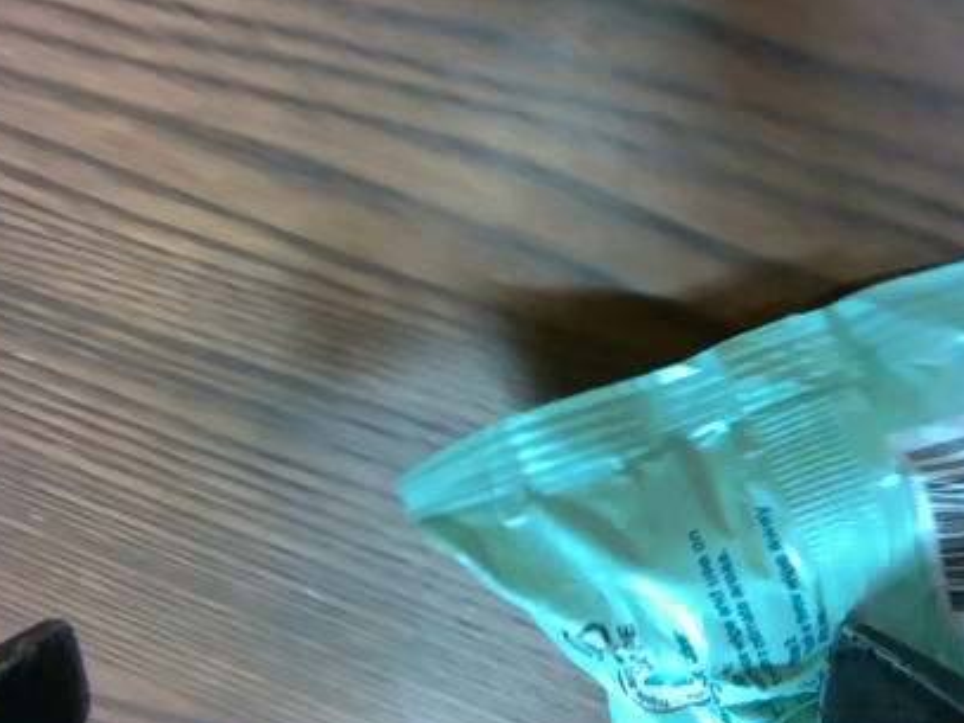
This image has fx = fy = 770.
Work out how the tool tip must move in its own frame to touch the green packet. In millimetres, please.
54 mm to the right, 24 mm up and 8 mm forward
